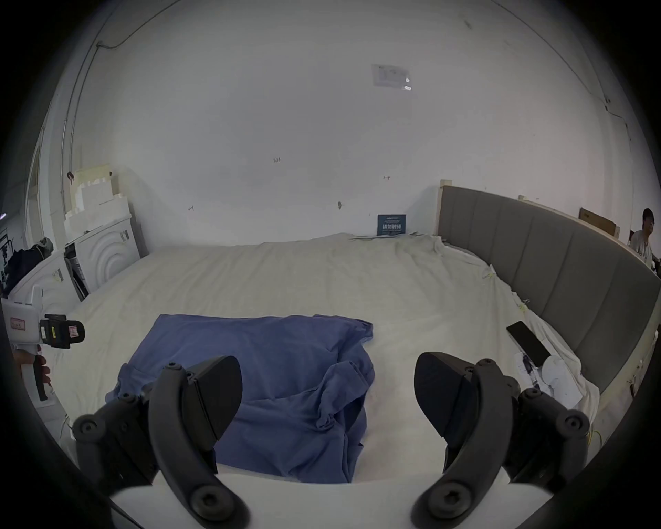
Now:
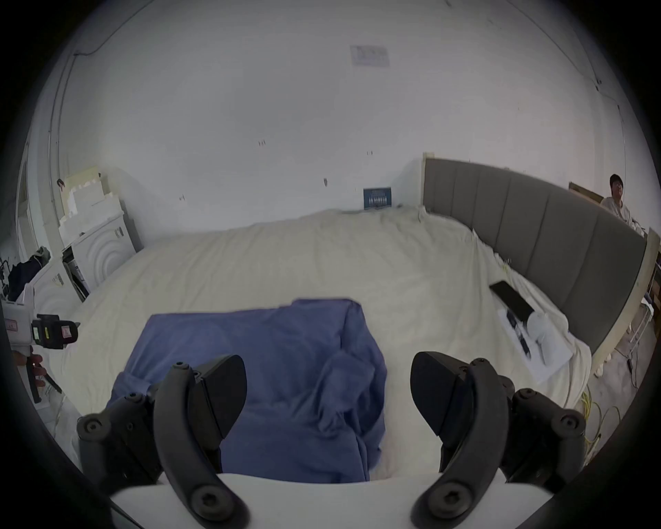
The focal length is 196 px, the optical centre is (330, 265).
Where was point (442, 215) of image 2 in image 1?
[458, 248]
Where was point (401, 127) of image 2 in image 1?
[419, 152]
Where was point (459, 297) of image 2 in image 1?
[477, 340]
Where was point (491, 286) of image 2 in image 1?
[508, 328]
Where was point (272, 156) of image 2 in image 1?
[286, 173]
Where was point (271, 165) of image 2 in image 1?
[285, 183]
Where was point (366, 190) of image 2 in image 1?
[380, 216]
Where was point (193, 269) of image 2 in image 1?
[196, 286]
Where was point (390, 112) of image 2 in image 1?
[409, 136]
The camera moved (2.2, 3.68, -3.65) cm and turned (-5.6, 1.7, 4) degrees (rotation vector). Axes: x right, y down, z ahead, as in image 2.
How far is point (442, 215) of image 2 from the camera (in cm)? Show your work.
In image 1: (458, 248)
Lens distortion: too large to triangulate
Depth by eye ≈ 82.8 cm
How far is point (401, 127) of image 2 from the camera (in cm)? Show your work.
In image 1: (419, 152)
Lens distortion: too large to triangulate
Depth by eye ≈ 92.7 cm
